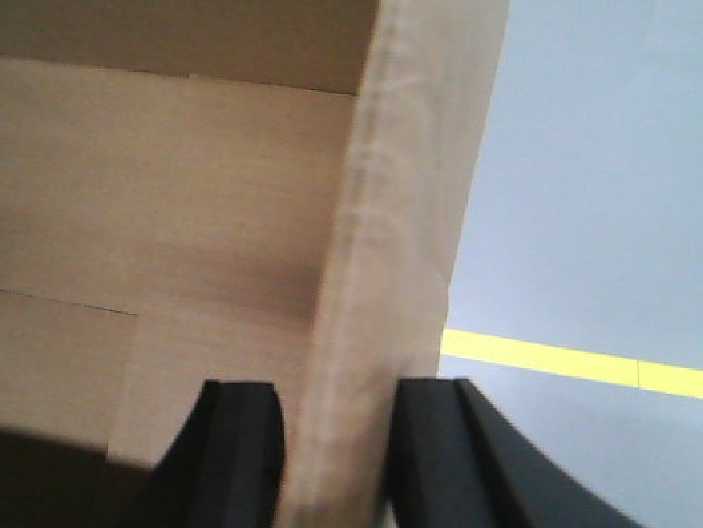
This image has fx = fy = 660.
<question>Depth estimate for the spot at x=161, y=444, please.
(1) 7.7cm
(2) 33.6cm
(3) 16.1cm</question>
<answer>(2) 33.6cm</answer>
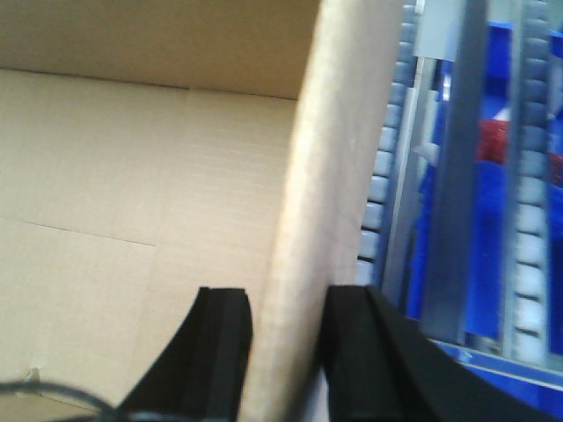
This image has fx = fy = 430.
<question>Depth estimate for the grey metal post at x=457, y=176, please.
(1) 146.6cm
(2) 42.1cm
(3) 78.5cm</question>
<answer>(2) 42.1cm</answer>
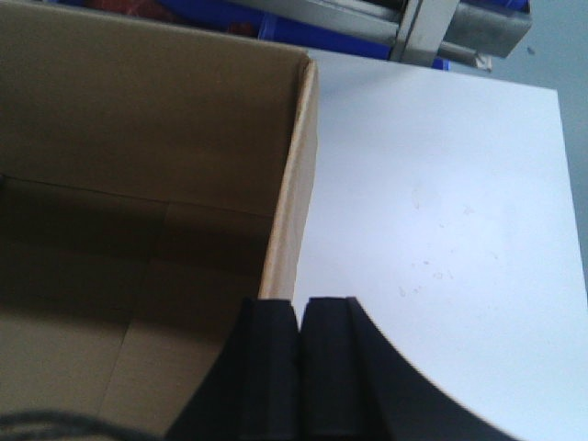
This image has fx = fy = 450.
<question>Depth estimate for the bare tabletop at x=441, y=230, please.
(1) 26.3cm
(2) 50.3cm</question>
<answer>(2) 50.3cm</answer>
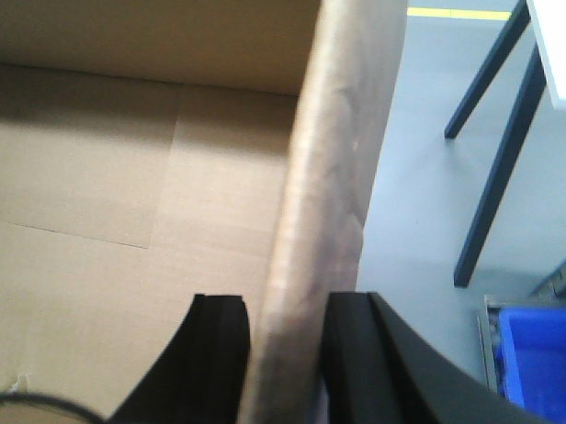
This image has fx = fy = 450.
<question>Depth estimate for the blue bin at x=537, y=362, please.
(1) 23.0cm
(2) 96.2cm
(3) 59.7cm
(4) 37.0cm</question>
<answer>(2) 96.2cm</answer>
